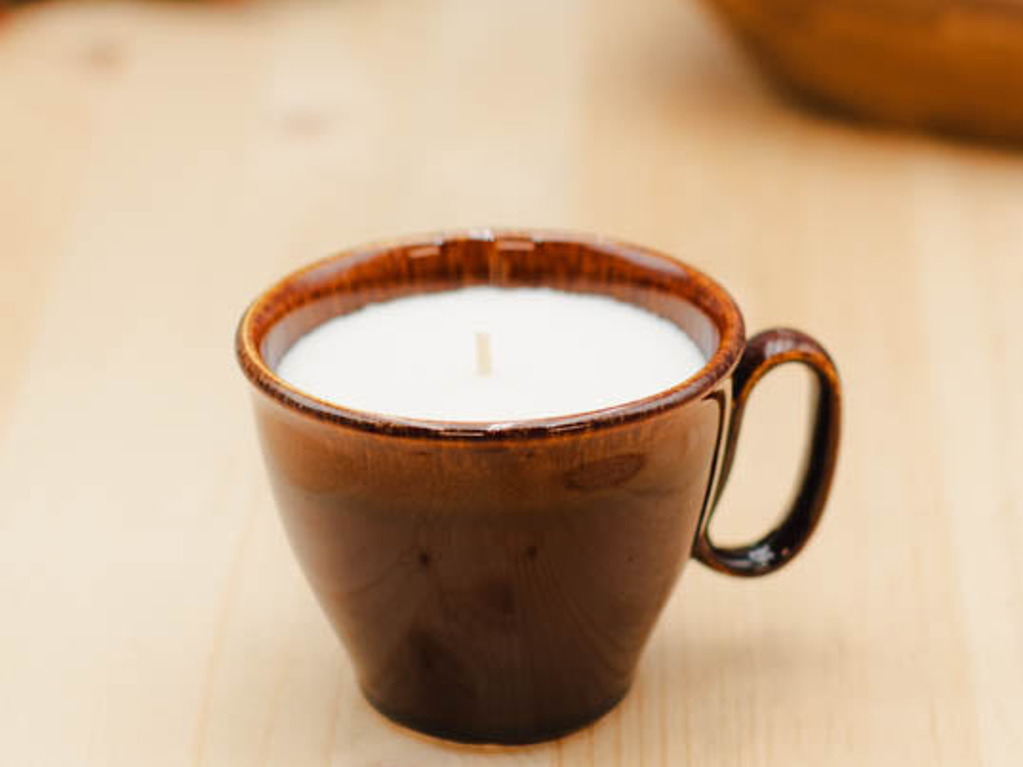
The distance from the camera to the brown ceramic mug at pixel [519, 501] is 0.730 meters.
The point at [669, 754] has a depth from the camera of 0.766 meters.
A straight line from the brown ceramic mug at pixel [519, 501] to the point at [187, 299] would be 0.209 meters long.
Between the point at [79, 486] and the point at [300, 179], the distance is 0.161 meters.
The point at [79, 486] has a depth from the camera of 0.845 meters.
